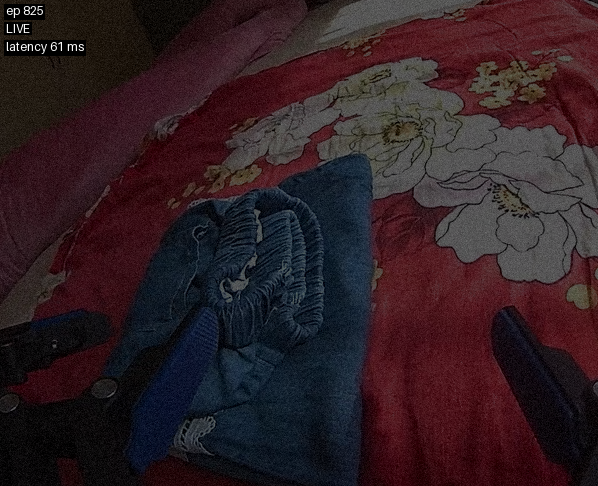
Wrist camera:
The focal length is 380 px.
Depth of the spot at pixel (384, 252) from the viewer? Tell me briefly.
I'd estimate 23.9 cm.
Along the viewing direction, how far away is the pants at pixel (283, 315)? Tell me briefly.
Roughly 20.1 cm from the viewpoint.
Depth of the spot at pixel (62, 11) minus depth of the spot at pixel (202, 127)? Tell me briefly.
Around 157.2 cm, I think.
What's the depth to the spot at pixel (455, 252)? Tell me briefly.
Around 21.2 cm.
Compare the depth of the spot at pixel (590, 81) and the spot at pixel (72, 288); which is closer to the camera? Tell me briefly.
The spot at pixel (590, 81) sits closer.
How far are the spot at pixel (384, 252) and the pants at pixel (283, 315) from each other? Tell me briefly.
Roughly 8.0 cm in a straight line.
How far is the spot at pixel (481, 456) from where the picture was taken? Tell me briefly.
13.4 cm.
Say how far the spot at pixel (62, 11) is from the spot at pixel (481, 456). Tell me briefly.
Straight line: 349.3 cm.
